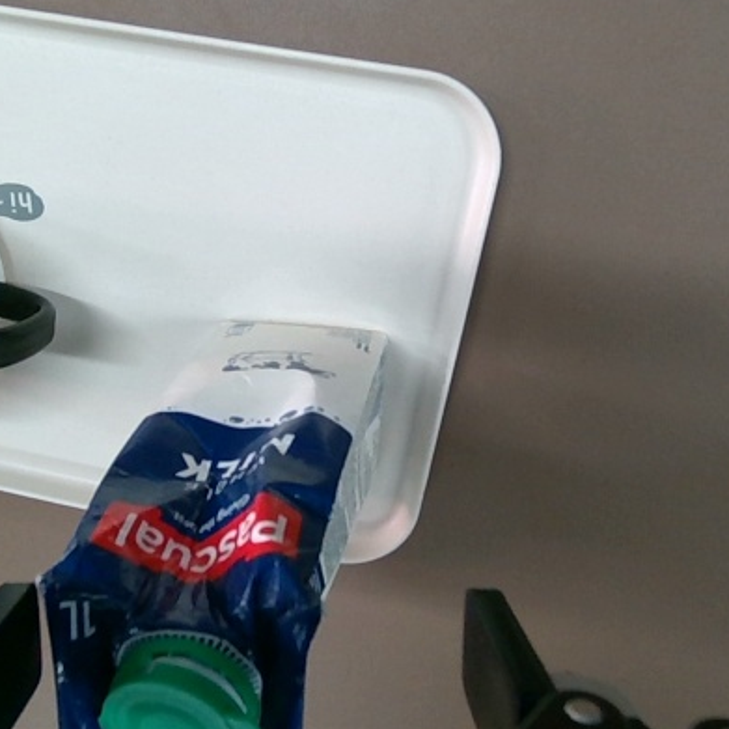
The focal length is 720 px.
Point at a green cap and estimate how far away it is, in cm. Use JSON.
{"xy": [179, 715], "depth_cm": 13.8}
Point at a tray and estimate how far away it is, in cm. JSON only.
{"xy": [179, 183], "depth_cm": 30.3}
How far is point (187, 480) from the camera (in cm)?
19.4
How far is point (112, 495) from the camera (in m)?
0.178
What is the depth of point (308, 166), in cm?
29.4
